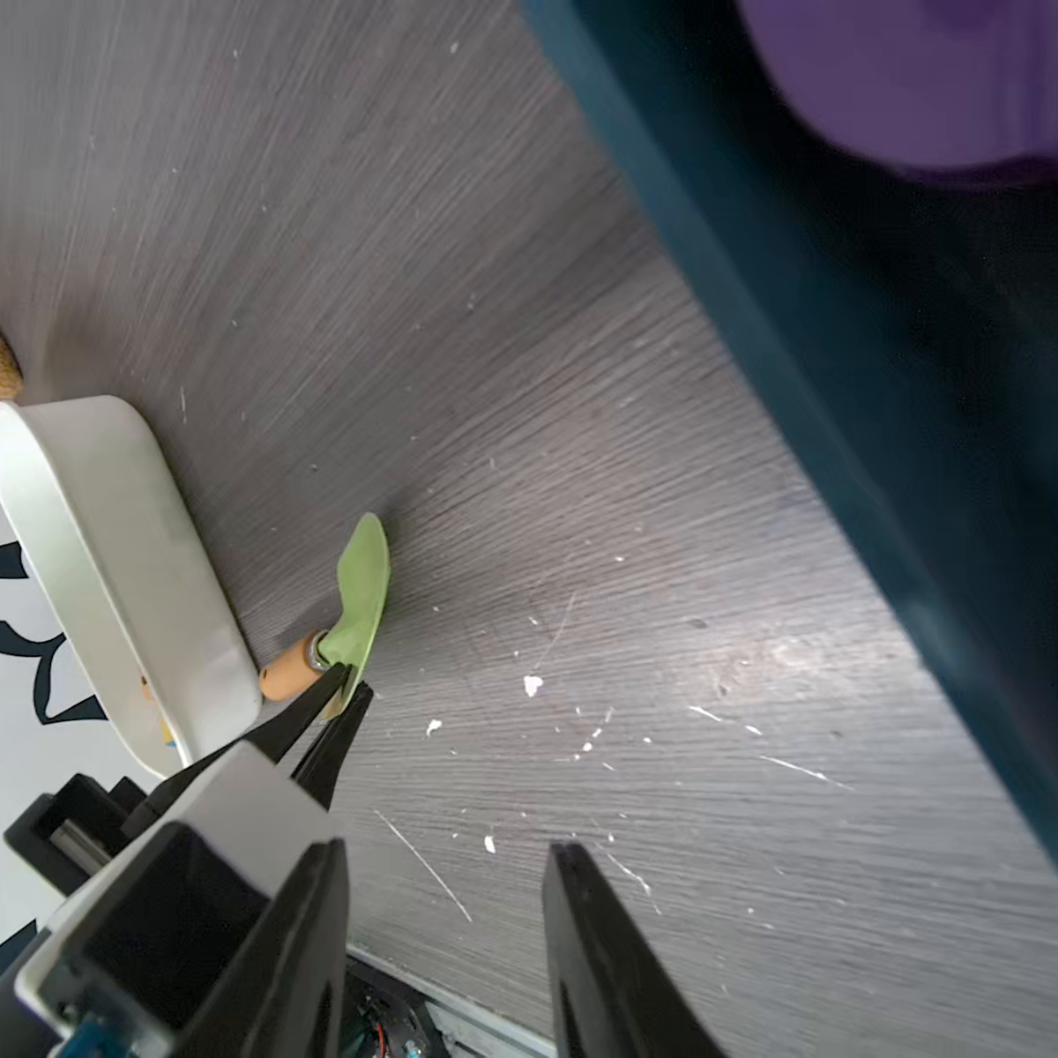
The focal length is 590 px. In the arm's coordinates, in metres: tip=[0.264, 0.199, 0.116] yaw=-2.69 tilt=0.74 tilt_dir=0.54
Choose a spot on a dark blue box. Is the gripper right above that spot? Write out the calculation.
Dark blue box: at (786, 319)
Where the gripper would land: (719, 582)
Error right in the picture ~ 0.014 m
Error up in the picture ~ 0.075 m
Picture right, in the arm's axes = (cos(yaw), sin(yaw)) = (cos(-2.69), sin(-2.69)) = (-0.900, -0.436)
Picture up, in the arm's axes = (-sin(yaw), cos(yaw)) = (0.436, -0.900)
Move = error right * picture right + error up * picture up = 0.014 * (-0.900, -0.436) + 0.075 * (0.436, -0.900) = (0.020, -0.074) m
Goal = tip + move = (0.264, 0.199) + (0.020, -0.074) = (0.284, 0.125) m
Distance to move = sqrt(0.020**2 + (-0.074)**2) = 0.077 m
Lined up (within 0.02 m)? 0.077 >= 0.02, so no
